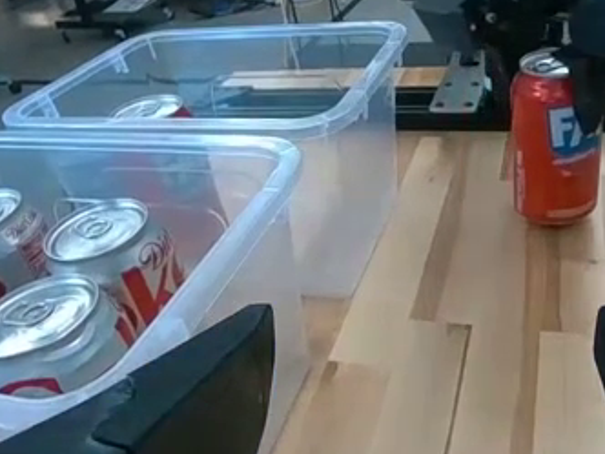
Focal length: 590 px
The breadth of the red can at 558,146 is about 6 cm.
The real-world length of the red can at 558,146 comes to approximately 13 cm.
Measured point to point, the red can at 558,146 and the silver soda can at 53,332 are 33 cm apart.
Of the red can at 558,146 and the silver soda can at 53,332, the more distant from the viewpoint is the red can.
